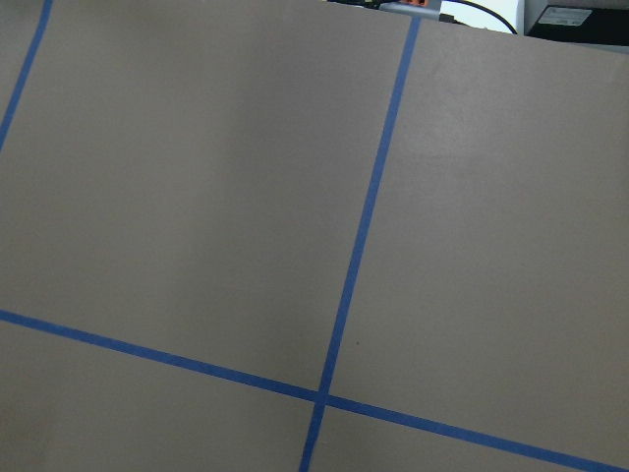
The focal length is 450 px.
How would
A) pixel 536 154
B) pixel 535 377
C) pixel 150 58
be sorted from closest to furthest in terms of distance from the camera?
pixel 535 377
pixel 536 154
pixel 150 58

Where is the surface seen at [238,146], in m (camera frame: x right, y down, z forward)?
(-0.079, -0.091, 0.468)

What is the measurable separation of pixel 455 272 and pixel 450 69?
21.0 centimetres

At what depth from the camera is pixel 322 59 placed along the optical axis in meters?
0.48

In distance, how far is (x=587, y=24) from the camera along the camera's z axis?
20.60 inches

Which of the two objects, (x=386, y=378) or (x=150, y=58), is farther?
(x=150, y=58)

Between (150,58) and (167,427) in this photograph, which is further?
(150,58)

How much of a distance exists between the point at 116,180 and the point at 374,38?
12.13 inches

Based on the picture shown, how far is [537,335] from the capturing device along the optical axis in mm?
423

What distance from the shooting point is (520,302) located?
42.9cm

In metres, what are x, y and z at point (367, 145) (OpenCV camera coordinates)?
(0.053, -0.091, 0.461)

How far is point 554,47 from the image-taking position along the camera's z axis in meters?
0.47

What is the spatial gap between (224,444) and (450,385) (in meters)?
0.22

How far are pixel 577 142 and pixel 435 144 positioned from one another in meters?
0.14

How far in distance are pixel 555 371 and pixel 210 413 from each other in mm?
323

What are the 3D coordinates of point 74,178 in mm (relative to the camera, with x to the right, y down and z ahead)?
(-250, -58, 472)

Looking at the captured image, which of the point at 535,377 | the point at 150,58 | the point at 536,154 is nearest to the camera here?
the point at 535,377

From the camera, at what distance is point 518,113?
457 mm

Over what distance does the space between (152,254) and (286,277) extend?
137 mm

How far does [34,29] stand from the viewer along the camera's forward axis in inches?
19.74

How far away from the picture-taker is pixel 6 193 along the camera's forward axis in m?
0.47

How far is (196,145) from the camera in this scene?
0.47 m

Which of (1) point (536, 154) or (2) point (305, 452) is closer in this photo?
(2) point (305, 452)
